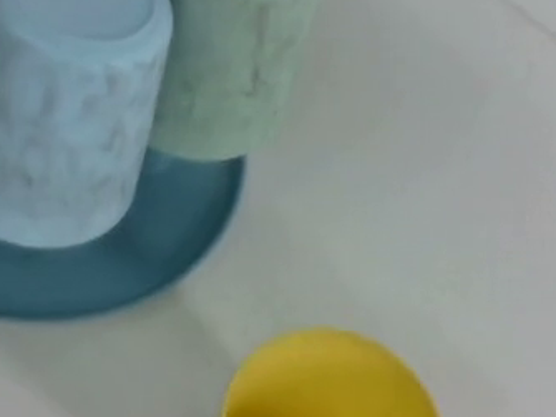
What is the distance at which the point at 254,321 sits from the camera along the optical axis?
0.431m

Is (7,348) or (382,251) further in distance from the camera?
(382,251)

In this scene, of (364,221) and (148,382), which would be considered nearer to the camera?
(148,382)

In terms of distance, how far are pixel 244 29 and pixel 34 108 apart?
0.254 feet

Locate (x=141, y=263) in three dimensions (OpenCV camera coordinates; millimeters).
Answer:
(-58, 23, 425)

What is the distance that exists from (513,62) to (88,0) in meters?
0.317

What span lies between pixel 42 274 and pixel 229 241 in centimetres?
8.6

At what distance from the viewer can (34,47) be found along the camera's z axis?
0.959ft

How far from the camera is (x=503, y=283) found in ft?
1.589

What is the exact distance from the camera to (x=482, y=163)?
1.700 feet

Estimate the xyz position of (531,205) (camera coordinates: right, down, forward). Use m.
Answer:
(0.127, -0.001, 0.514)

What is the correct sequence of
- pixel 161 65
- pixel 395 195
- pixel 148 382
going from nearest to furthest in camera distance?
pixel 161 65
pixel 148 382
pixel 395 195

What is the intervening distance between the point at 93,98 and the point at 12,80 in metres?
0.024

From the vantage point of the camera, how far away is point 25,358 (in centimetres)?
39.1

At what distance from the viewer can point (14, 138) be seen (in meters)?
0.315

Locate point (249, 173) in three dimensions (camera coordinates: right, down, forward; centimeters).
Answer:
(-1.3, -1.6, 47.0)

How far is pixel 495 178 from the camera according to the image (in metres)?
0.516

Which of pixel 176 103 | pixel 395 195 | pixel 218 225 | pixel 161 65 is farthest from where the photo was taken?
pixel 395 195

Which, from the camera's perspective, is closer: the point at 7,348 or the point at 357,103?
the point at 7,348

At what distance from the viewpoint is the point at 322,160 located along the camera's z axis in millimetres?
488

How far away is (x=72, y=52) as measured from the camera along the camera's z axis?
0.963 feet

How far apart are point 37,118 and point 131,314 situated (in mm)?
129

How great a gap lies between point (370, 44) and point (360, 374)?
9.22 inches
